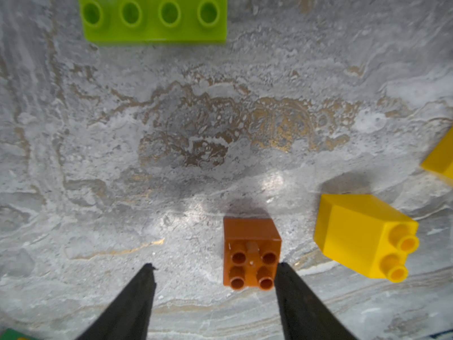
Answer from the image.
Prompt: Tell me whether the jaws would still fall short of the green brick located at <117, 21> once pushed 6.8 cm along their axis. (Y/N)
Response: N

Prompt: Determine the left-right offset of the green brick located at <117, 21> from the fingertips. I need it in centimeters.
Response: Left 4.5 cm

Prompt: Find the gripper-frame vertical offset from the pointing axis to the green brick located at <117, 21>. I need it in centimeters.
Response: Up 10.3 cm

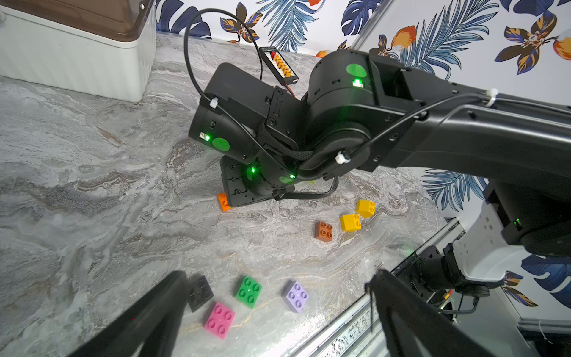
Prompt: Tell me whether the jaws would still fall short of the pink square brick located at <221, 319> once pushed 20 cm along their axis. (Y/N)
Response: N

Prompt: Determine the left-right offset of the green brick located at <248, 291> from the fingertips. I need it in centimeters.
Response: Left 5.0 cm

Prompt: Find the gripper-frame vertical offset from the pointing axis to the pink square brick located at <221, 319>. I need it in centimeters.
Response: Down 21.8 cm

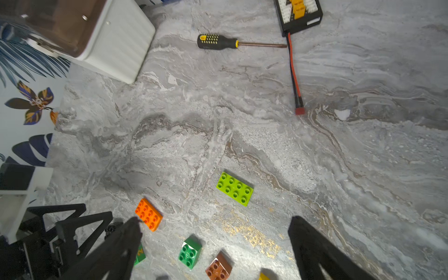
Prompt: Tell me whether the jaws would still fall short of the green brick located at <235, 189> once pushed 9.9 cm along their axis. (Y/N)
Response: Y

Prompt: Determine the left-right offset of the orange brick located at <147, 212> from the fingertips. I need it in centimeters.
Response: Left 15.4 cm

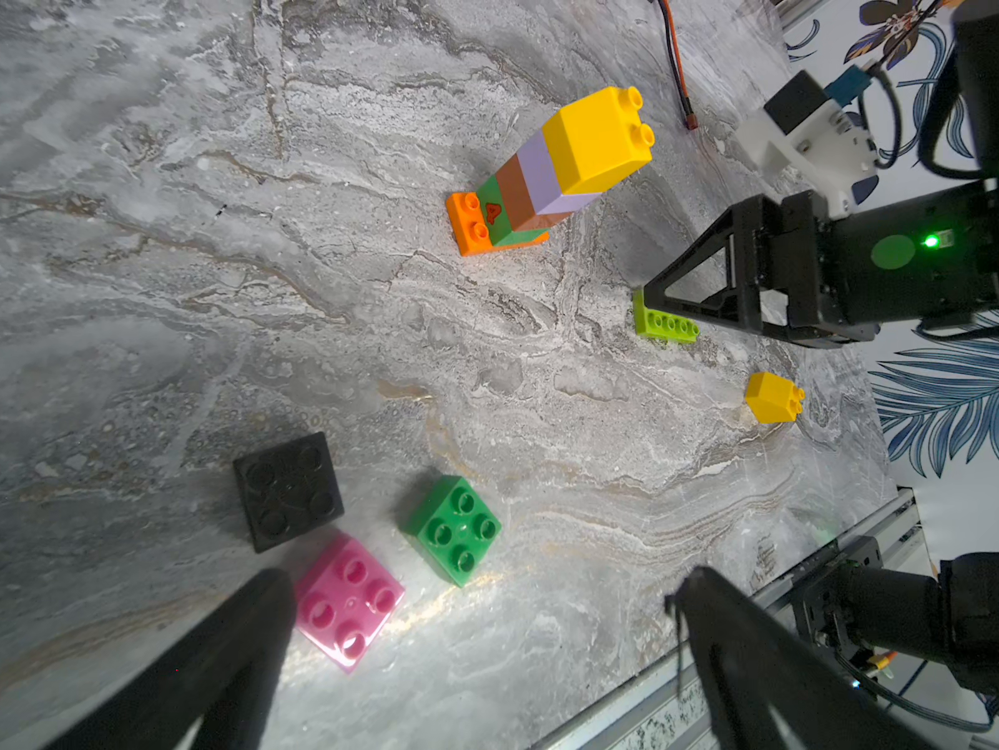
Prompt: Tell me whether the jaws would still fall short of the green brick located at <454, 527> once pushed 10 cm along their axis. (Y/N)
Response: N

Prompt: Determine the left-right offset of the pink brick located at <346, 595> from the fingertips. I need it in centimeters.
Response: Left 5.4 cm

